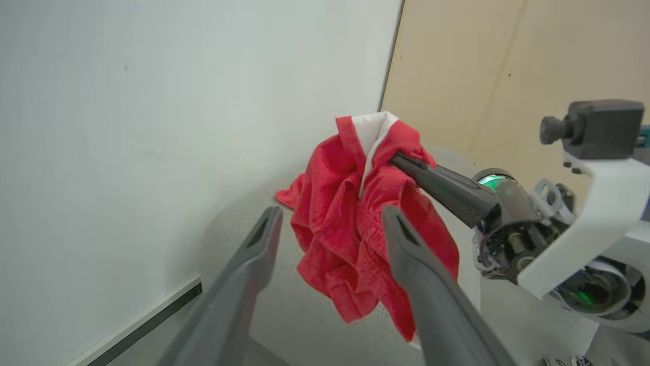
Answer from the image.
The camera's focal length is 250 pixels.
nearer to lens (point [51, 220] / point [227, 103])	Point [51, 220].
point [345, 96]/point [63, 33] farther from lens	Point [345, 96].
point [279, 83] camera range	78.0cm.
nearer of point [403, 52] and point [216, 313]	Point [216, 313].
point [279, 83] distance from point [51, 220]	62.4cm.
